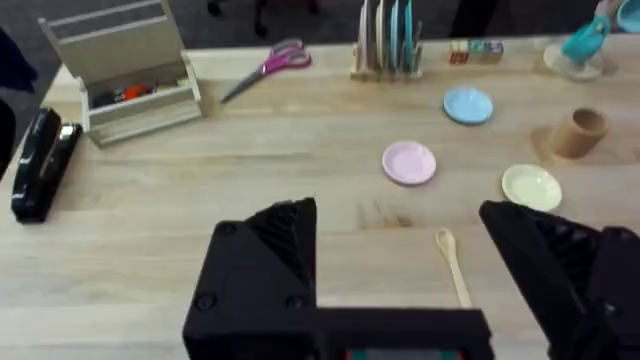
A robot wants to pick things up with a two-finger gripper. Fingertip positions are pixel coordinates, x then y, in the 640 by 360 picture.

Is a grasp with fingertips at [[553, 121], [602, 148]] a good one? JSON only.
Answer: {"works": true}

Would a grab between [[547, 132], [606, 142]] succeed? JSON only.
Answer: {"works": true}

